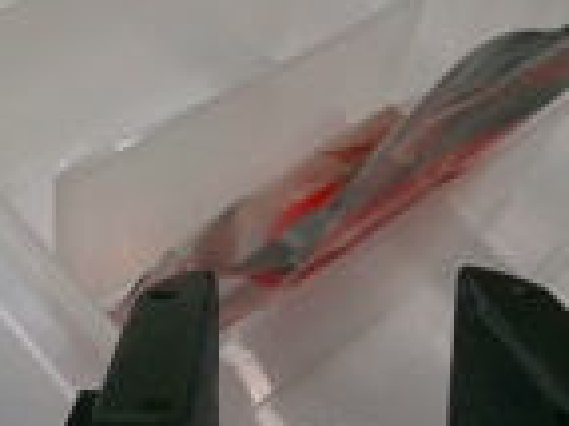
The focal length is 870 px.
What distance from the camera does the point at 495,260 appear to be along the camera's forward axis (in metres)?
0.274

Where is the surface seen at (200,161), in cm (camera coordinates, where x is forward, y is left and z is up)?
(22.1, 2.1, 1.3)

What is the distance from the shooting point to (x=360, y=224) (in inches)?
6.98

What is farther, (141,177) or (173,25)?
(173,25)

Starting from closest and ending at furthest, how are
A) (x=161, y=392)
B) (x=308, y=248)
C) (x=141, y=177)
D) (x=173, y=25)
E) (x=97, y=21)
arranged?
(x=161, y=392) < (x=308, y=248) < (x=141, y=177) < (x=97, y=21) < (x=173, y=25)

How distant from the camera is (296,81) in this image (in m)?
0.233

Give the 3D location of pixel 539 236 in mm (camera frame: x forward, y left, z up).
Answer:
(269, -78, -8)

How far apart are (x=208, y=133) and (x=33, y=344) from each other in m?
0.075

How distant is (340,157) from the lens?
7.50 inches

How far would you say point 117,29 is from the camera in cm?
25.5

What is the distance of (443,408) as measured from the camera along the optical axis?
241 mm

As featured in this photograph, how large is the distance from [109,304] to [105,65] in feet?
0.248

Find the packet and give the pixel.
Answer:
(459, 129)

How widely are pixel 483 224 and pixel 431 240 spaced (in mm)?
22

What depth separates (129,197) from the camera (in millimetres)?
209

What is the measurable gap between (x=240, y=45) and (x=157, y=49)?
0.039m

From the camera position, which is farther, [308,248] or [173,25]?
[173,25]

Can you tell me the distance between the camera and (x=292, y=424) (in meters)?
0.231
